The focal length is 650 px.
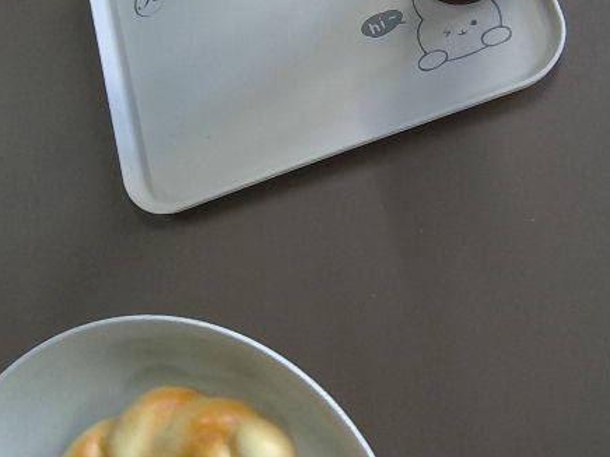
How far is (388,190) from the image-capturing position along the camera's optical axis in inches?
16.00

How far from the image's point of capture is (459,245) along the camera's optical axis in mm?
386

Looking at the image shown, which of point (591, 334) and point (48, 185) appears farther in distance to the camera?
point (48, 185)

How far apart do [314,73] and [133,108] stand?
0.140 m

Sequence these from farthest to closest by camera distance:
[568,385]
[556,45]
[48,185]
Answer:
[48,185] → [556,45] → [568,385]

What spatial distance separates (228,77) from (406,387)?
0.243 meters

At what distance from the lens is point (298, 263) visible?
0.419 m

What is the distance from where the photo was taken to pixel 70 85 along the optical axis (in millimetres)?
505

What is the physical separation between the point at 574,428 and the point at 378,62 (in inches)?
9.88

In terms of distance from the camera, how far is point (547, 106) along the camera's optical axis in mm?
381

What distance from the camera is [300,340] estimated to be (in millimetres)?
409

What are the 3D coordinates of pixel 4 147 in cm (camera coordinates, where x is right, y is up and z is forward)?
(-23.4, 6.3, 51.7)

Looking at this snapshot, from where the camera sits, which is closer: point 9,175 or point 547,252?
point 547,252

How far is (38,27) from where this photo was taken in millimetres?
526

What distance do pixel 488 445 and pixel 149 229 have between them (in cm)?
26.5

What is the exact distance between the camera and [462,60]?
1.317ft

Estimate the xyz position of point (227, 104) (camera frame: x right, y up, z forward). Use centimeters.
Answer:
(-5.4, 8.7, 45.4)

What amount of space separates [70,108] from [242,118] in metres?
0.147

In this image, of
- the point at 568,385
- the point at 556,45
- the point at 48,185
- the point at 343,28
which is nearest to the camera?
the point at 568,385

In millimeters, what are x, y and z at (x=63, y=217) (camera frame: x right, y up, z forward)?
(-178, 8, 487)

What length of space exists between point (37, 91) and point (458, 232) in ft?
1.133

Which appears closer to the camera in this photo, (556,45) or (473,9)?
(556,45)

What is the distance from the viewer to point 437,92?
40.4 centimetres
